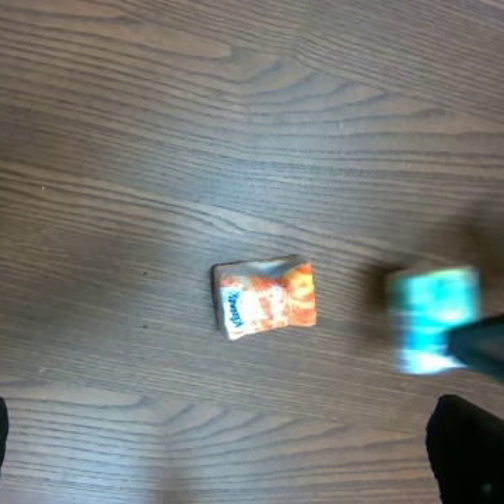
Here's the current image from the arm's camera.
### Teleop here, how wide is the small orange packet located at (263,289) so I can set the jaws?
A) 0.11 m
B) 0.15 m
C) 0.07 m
C)

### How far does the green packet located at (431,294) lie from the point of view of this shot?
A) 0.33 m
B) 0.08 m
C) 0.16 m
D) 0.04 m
A)

